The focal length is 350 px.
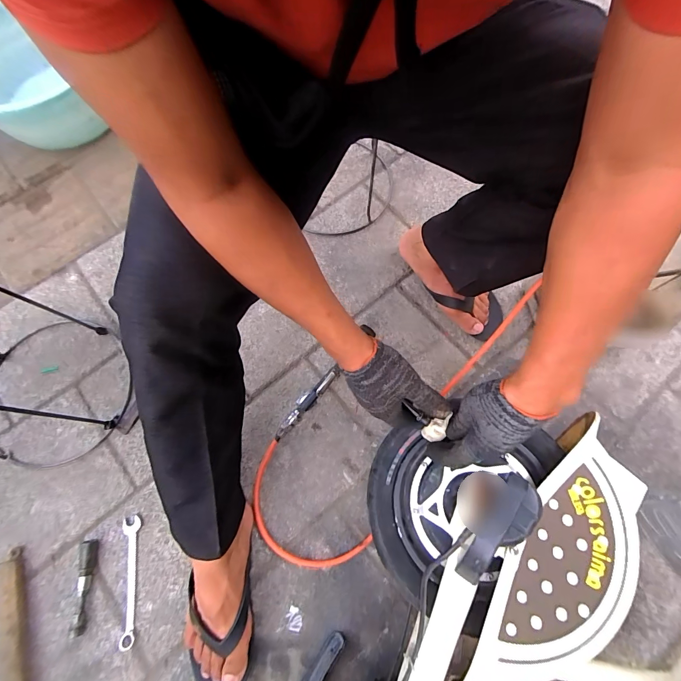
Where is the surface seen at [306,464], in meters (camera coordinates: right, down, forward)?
(-0.060, 0.227, 0.650)

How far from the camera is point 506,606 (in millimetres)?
390

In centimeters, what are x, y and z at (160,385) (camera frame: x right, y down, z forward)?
(-18.9, 4.7, 37.8)

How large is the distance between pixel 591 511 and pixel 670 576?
36.9cm

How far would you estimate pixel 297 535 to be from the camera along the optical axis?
0.619 m

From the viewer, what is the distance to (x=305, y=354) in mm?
714

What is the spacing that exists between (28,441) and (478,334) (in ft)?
2.860

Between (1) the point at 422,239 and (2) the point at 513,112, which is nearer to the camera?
(2) the point at 513,112

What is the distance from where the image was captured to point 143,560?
0.615 meters

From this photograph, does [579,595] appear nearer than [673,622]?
Yes

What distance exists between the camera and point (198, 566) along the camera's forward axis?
51.1cm

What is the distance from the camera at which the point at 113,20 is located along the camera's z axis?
0.186 meters

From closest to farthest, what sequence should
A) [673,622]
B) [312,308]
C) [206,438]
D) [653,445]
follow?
[312,308] < [206,438] < [673,622] < [653,445]

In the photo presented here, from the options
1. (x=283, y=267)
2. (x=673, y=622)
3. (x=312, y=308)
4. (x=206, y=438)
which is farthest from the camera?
(x=673, y=622)

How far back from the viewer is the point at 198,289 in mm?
358

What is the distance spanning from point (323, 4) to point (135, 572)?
790 mm

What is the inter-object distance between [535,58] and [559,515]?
1.636 ft

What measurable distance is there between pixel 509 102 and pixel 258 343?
0.570 metres

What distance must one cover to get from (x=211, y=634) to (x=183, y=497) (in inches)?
9.23

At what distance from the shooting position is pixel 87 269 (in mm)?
738

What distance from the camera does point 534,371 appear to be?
1.171 feet

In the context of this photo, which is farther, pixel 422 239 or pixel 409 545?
pixel 422 239

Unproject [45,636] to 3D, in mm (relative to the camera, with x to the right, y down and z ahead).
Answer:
(-468, 471, 585)
